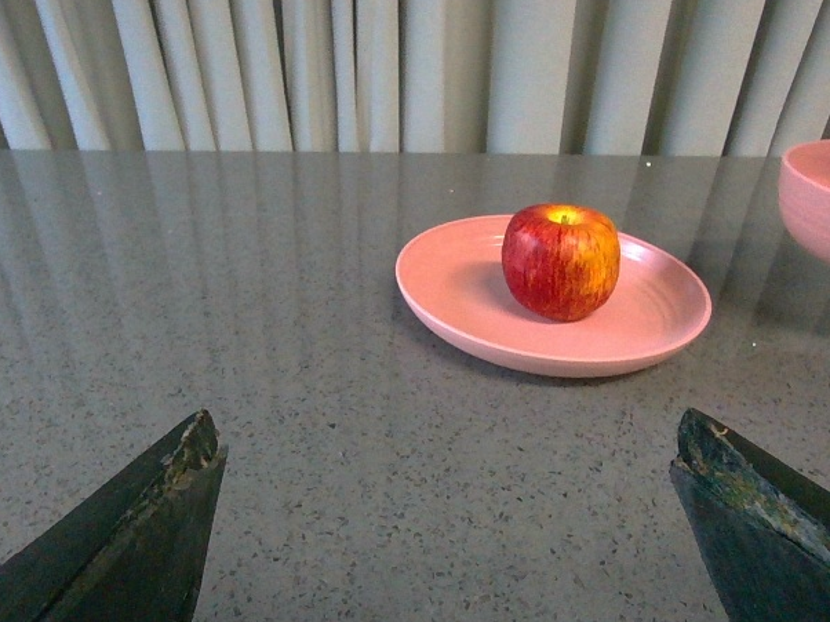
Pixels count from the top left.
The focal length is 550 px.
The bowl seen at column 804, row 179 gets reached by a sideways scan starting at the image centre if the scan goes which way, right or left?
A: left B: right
B
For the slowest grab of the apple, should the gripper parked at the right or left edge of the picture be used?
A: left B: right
A
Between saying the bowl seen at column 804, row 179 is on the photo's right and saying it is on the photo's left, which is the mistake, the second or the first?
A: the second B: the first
A
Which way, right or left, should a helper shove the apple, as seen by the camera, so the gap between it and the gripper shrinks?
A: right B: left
B
